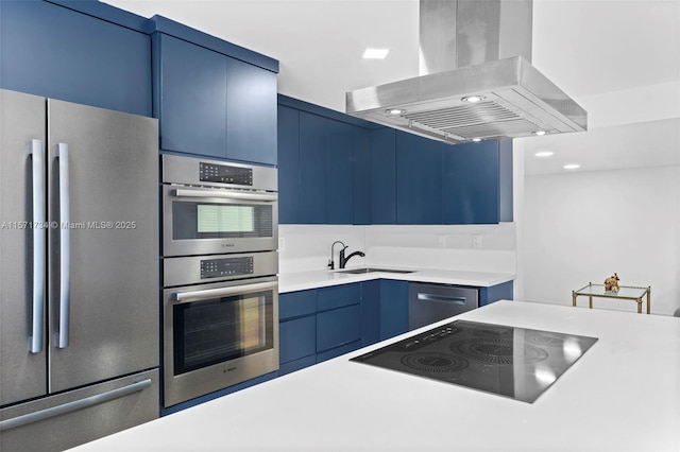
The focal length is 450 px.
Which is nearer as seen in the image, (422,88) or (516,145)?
(422,88)

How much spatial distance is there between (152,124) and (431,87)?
1.38 m

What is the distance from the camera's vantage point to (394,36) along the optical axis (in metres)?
2.52

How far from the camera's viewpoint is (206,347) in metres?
2.42

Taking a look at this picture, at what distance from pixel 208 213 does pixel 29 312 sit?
965 mm

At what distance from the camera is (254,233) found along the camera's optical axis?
8.89ft

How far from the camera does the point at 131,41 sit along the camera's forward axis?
2246 mm

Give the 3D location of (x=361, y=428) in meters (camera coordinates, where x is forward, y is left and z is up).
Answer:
(0.92, -0.04, -0.41)

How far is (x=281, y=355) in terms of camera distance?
10.1 feet

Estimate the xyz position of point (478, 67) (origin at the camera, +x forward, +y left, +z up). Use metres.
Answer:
(1.23, -0.38, 0.43)

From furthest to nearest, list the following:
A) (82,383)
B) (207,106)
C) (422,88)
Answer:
1. (207,106)
2. (82,383)
3. (422,88)

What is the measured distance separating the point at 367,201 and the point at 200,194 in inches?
93.0

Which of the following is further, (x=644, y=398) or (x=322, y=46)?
(x=322, y=46)

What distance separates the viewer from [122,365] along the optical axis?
1987 mm

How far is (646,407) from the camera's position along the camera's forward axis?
1.01 meters

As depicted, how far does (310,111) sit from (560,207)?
5217 mm

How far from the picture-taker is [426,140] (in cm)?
414

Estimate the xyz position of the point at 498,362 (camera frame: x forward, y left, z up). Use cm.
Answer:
(135, -47, -40)

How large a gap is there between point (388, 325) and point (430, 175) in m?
1.38

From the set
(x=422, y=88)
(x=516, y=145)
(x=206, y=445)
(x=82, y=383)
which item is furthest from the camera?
(x=516, y=145)

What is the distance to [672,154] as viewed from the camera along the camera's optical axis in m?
5.47

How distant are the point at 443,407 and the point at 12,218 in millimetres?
1611

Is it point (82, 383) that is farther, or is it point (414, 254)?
point (414, 254)
